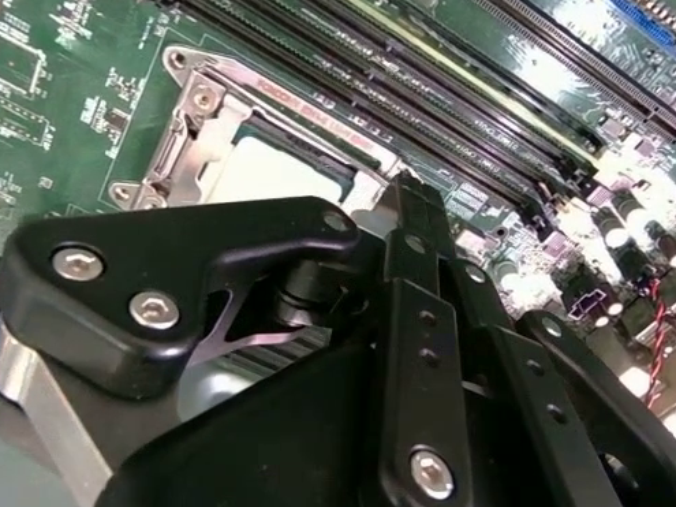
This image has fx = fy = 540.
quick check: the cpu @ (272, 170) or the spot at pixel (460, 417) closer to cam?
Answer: The spot at pixel (460, 417)
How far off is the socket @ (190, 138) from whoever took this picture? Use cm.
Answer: About 17.9cm
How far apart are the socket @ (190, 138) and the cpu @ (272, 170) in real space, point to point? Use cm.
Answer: About 2.9cm
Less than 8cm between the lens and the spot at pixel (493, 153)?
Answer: No
